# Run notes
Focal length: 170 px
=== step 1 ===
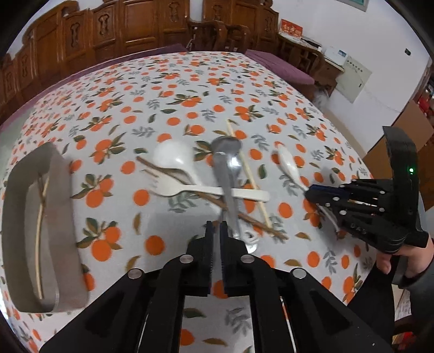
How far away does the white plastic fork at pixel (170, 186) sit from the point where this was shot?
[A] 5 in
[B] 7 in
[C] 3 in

B

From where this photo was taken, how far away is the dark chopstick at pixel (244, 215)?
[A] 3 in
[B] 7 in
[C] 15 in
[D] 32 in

B

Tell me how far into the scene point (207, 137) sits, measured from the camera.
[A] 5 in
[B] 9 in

B

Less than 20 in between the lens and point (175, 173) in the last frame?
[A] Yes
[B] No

A

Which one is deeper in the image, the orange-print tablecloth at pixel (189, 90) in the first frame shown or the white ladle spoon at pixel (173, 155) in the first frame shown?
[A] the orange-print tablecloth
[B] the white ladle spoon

A

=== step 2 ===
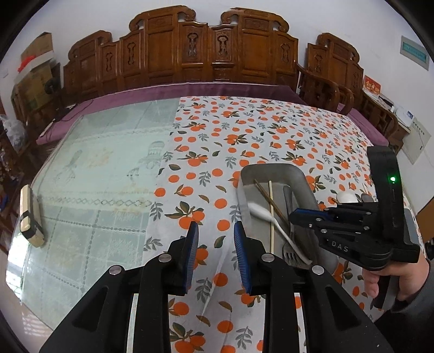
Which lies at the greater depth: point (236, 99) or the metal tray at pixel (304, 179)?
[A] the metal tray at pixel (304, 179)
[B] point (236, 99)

B

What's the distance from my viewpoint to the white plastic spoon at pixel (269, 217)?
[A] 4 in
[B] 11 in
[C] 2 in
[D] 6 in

B

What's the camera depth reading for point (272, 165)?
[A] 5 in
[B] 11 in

B

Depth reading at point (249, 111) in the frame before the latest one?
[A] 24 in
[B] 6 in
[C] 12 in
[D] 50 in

C

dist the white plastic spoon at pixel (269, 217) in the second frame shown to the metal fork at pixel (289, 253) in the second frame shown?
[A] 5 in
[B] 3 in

B

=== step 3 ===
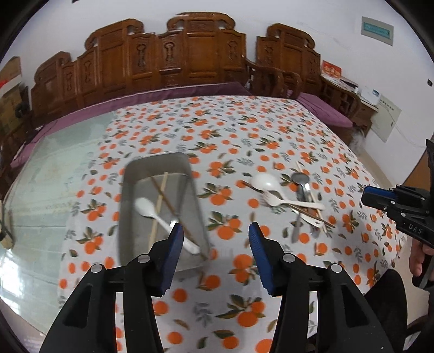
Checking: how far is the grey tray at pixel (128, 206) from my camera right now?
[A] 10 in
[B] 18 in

A

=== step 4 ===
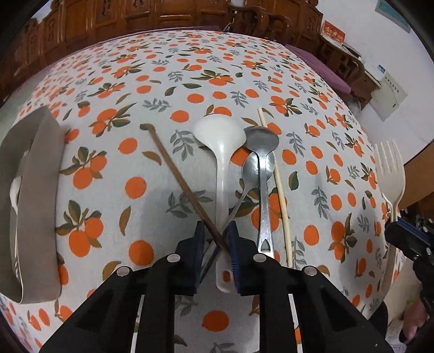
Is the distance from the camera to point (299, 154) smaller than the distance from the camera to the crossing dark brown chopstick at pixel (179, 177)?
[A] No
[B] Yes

A

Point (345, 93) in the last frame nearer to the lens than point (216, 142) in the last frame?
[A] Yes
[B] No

B

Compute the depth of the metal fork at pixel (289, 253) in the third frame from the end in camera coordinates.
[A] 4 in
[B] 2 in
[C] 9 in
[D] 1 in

C

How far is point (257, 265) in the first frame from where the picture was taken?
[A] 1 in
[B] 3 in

B

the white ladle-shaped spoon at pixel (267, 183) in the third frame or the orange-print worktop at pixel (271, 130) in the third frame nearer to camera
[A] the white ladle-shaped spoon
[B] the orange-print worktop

A

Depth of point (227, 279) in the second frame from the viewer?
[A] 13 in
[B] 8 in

B

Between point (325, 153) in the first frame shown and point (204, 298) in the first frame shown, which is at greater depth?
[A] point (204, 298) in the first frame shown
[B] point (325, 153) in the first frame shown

B

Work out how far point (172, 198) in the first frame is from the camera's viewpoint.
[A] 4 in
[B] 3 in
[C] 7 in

C

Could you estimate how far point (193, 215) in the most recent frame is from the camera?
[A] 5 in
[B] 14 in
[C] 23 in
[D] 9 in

A

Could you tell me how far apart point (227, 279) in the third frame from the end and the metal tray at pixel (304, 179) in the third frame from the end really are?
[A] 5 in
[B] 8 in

B

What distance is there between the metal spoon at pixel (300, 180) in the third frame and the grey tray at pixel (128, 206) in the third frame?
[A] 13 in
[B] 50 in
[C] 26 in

A

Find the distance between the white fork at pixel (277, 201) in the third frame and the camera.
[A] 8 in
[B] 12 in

B

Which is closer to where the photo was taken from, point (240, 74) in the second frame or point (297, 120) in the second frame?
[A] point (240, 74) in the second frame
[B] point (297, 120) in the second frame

B

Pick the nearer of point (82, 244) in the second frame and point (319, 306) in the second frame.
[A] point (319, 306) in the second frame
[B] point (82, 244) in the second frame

A

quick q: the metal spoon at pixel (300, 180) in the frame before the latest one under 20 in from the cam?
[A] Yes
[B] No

A

